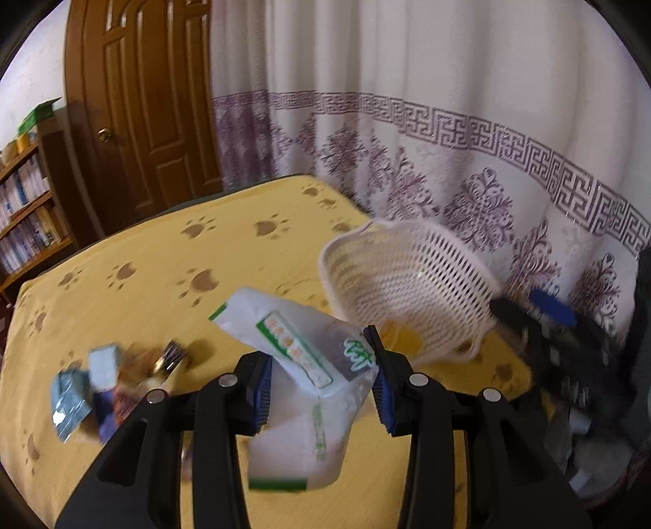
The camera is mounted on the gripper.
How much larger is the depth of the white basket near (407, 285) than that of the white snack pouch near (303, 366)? About 21.8 cm further away.
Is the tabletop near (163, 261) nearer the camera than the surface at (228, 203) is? yes
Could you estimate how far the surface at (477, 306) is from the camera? It's about 23.5 cm away.
